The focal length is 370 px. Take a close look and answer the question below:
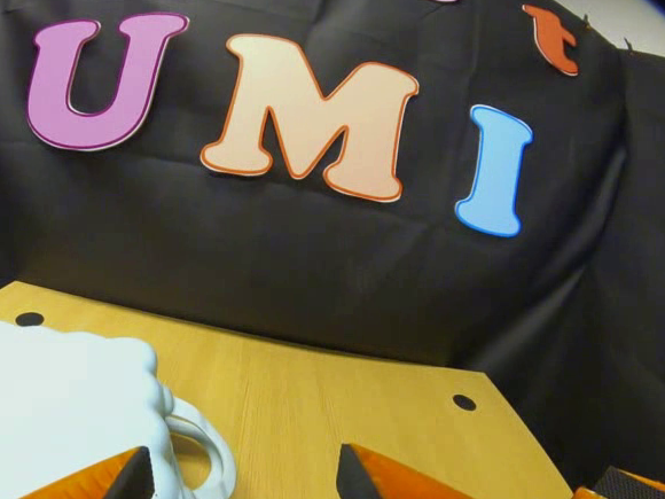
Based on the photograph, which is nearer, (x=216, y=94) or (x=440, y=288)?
(x=216, y=94)

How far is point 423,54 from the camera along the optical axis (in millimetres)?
570

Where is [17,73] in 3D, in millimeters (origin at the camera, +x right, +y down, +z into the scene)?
(-529, -411, 413)

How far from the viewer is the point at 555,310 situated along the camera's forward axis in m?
0.81

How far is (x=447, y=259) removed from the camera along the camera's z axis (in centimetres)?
69.3

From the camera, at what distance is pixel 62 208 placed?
520mm

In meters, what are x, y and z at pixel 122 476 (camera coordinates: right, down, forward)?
(-0.069, 0.088, 0.087)

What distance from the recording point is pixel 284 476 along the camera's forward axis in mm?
353

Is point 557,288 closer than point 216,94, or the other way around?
point 216,94

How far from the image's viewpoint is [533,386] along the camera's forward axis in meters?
0.84

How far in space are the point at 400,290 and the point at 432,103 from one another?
40.0 centimetres

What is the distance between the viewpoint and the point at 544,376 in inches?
32.95

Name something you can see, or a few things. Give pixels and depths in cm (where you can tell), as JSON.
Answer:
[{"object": "wooden table", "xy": [321, 423], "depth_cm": 47.5}, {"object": "white cloud-shaped suitcase", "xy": [34, 435]}]

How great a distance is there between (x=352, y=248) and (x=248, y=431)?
1.257 ft

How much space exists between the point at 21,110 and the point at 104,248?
1.161 ft

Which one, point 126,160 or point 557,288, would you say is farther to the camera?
point 557,288

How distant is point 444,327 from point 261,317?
0.39 meters

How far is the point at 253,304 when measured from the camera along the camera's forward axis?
2.116 ft
